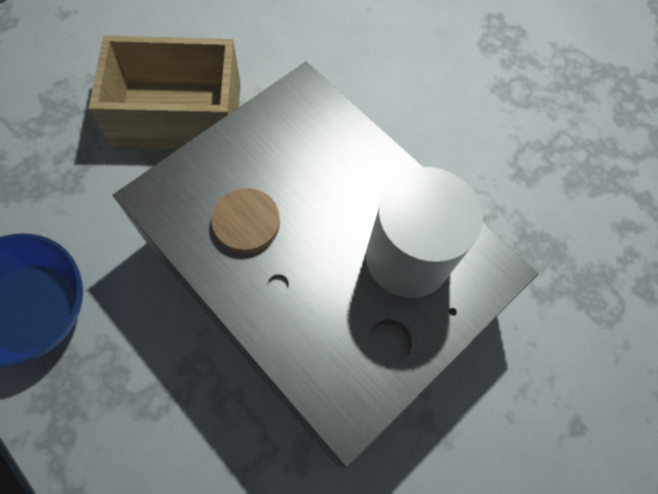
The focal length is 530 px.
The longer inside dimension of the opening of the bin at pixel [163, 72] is 87 mm.
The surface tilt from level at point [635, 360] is 0 deg.
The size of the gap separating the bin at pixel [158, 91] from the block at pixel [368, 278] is 19 mm.
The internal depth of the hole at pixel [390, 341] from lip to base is 10 mm.
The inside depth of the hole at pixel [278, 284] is 4 mm.
